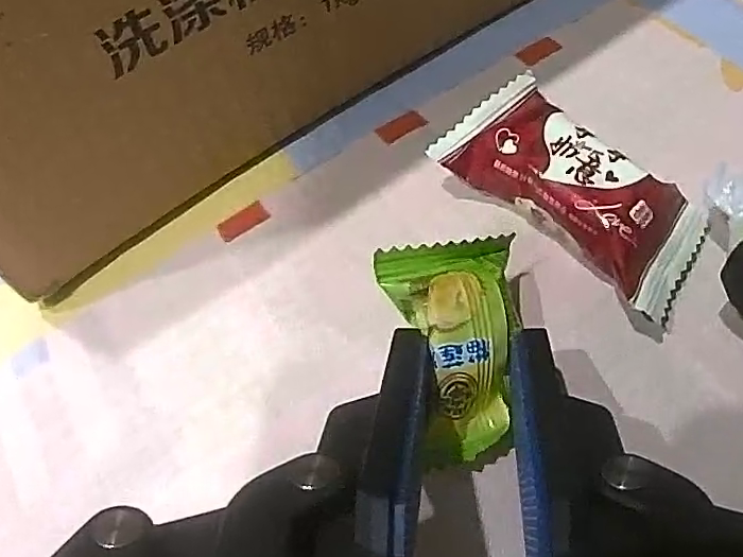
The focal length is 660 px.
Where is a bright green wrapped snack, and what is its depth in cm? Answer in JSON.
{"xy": [453, 333], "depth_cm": 12.1}
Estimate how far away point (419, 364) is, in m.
0.11
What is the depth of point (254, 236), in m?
0.16
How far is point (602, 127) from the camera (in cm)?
17.5
